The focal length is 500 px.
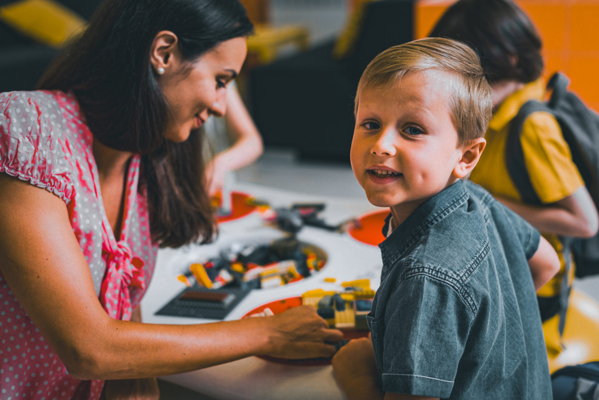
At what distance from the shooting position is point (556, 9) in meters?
2.95

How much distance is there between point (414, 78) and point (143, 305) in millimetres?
760

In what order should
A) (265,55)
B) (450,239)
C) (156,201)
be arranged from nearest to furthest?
(450,239)
(156,201)
(265,55)

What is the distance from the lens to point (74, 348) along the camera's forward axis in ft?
2.43

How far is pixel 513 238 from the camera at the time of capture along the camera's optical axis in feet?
2.59

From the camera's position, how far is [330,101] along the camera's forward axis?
407 cm

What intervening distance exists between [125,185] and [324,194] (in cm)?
251

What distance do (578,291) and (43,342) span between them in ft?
4.33

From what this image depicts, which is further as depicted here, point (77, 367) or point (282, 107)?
point (282, 107)

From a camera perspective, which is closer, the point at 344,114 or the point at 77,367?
the point at 77,367

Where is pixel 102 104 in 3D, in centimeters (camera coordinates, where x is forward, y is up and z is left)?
(90, 17, 35)

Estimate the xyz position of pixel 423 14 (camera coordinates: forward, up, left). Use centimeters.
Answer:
(300, 110, -74)

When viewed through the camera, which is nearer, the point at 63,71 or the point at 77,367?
the point at 77,367

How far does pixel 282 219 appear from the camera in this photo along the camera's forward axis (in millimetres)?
1453

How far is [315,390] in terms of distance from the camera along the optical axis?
2.67 feet

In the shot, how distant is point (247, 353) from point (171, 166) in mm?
509

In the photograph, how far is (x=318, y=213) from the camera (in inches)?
61.2

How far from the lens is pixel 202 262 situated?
135 cm

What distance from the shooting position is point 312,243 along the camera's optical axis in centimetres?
139

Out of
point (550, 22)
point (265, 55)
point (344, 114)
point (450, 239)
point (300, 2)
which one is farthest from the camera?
point (300, 2)

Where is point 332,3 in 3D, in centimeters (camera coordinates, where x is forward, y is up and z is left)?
(588, 230, -39)

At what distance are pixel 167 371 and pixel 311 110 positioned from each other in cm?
354

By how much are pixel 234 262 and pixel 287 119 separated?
3100mm
